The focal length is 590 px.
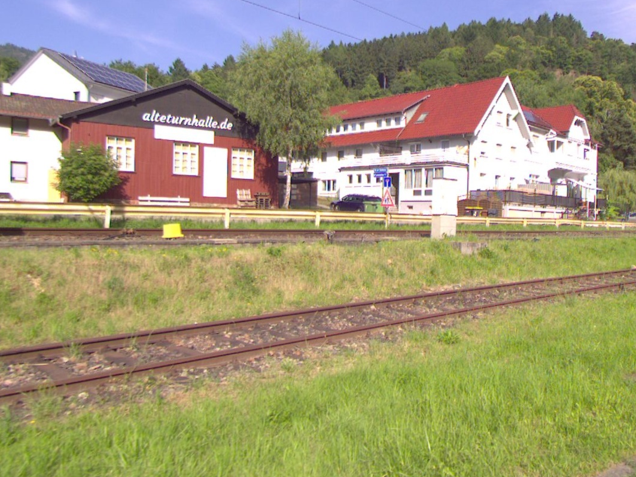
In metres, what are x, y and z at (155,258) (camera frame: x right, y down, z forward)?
(-2.59, 0.31, 9.79)

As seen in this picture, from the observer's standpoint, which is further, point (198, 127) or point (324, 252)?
point (198, 127)

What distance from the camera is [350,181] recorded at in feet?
178

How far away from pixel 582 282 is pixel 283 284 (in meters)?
8.10

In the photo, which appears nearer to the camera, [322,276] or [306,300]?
[306,300]

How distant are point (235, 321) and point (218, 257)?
2.67 m

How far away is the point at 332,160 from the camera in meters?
58.8

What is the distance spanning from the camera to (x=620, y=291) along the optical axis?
1149 centimetres

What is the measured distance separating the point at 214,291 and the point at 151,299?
1.12 meters

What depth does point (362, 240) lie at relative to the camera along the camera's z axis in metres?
14.4

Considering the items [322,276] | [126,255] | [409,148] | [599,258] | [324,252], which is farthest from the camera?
[409,148]

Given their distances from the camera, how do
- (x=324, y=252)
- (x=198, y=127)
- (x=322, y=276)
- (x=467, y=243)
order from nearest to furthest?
(x=322, y=276) < (x=324, y=252) < (x=467, y=243) < (x=198, y=127)

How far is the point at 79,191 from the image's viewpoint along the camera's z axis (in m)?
32.8

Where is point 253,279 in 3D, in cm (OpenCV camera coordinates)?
(-112, 68, 1050)

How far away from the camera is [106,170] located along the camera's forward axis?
110ft

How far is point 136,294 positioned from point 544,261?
39.8 feet

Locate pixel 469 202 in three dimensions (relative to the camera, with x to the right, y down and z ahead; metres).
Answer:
(11.06, -2.53, 42.55)

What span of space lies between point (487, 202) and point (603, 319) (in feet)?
115

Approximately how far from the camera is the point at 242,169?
1559 inches

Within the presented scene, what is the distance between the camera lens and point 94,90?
48629mm

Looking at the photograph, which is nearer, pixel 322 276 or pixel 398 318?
pixel 398 318

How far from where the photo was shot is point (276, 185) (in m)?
47.6

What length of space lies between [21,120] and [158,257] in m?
32.1
